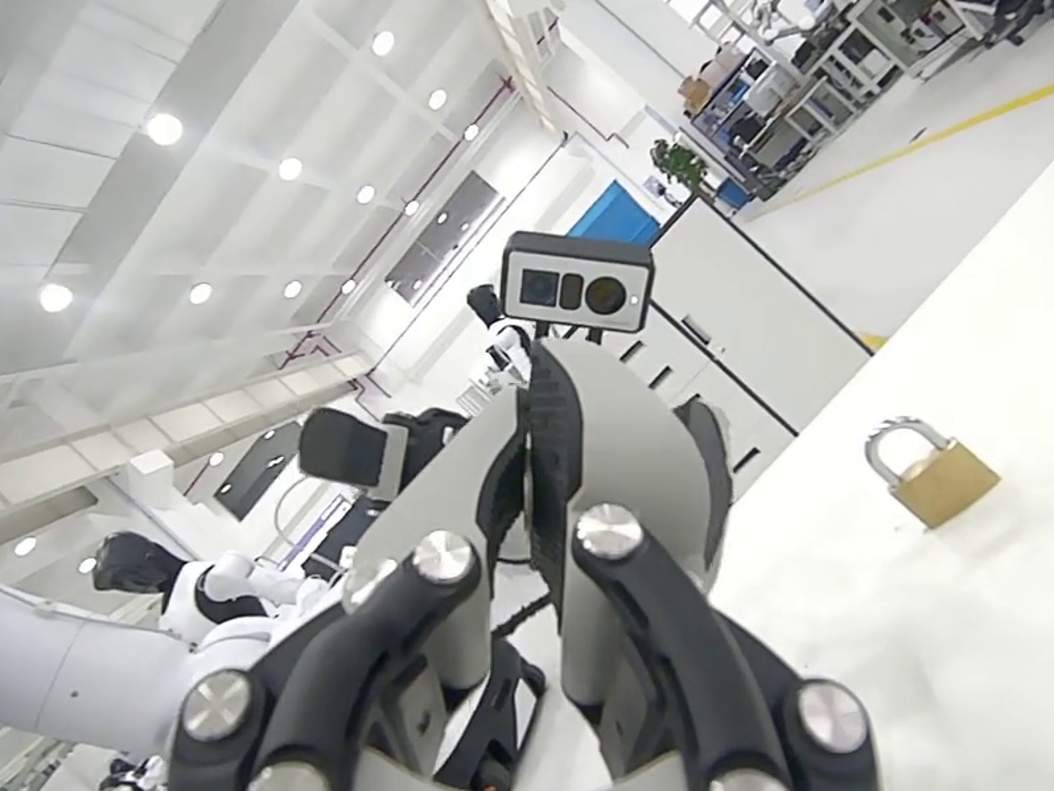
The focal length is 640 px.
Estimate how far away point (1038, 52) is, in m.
2.961
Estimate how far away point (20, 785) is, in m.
4.189
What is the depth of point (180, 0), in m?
3.056
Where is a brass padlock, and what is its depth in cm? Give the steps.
Location: (950, 474)
Opposite edges: (897, 499), (951, 440)
Size in pixels = √((951 − 897)² + (499 − 440)²) = 80 px
True size ≈ 4.2 cm
Distance from the camera = focal length × true size ÷ size in pixels = 640 × 4.2 ÷ 80 = 33.6 cm
